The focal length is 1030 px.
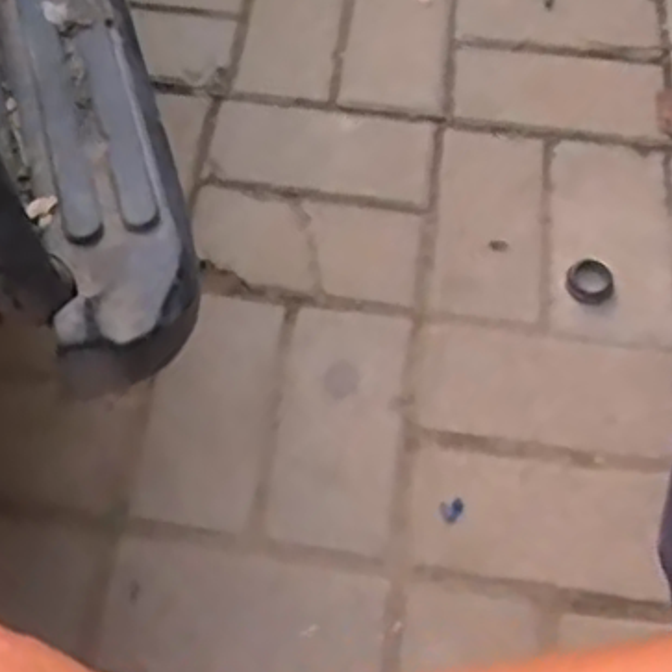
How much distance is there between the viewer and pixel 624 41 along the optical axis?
96.4 cm

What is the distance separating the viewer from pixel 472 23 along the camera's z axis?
3.241 feet

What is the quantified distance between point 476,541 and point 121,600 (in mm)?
247

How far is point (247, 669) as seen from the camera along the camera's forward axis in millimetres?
700

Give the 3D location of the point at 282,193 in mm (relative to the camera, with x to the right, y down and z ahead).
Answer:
(-45, -120, 864)

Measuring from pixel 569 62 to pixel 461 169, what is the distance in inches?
6.74

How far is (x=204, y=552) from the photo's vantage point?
0.717 m

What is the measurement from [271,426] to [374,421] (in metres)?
0.077

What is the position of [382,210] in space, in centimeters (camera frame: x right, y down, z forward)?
(3.9, -10.6, 86.7)

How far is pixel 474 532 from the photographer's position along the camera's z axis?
2.468ft

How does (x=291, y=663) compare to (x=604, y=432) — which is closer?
(x=291, y=663)

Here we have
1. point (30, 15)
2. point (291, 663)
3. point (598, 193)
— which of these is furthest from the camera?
point (598, 193)

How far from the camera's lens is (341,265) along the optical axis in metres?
0.840

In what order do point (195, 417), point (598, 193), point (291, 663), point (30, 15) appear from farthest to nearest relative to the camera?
1. point (598, 193)
2. point (195, 417)
3. point (291, 663)
4. point (30, 15)

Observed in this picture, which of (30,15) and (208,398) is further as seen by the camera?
(208,398)

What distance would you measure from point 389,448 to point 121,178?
1.052ft

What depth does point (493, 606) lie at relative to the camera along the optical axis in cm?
72.9

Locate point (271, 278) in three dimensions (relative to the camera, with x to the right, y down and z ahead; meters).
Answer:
(-0.053, -0.047, 0.833)

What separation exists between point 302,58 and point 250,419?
0.355 metres

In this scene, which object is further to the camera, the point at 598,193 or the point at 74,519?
the point at 598,193

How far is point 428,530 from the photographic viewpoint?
2.463 feet

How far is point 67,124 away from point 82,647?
0.339 meters

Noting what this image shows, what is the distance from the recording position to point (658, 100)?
36.97 inches
